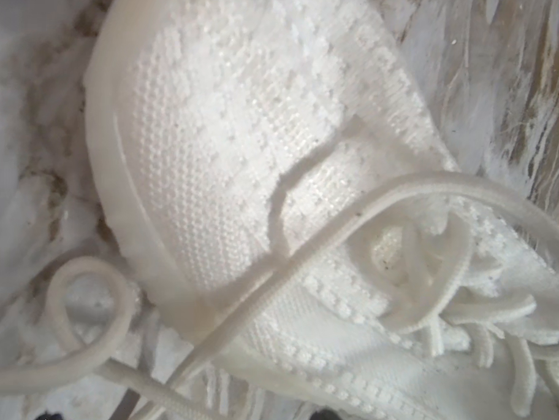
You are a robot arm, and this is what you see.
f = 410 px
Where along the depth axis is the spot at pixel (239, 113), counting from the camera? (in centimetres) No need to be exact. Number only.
8
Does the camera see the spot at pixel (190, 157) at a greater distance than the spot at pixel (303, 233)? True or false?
False.
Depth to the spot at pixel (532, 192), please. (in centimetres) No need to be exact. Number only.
24
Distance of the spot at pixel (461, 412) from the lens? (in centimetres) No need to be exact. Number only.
14
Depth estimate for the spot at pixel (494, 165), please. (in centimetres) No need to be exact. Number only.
21
